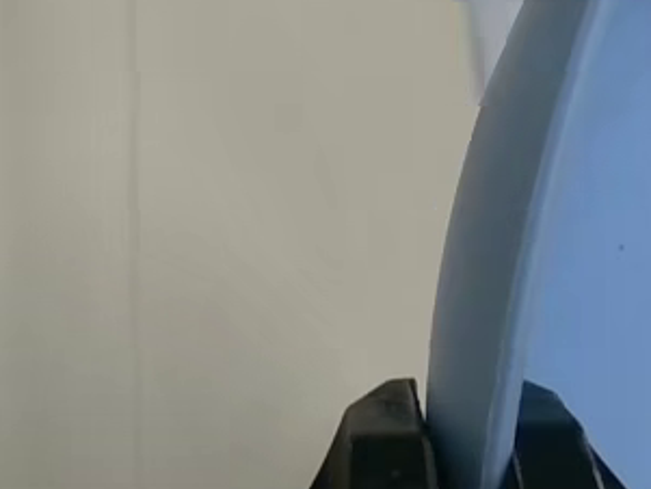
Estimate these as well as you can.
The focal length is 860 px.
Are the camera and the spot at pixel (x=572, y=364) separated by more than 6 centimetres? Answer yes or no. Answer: Yes.
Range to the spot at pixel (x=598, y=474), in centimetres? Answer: Around 7 centimetres.
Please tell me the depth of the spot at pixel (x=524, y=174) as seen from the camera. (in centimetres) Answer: Around 7 centimetres.
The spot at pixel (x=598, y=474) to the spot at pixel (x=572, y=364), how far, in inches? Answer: Around 2 inches.
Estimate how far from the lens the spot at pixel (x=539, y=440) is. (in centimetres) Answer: Around 7 centimetres.
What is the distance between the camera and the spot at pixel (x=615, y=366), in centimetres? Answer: Around 13 centimetres.
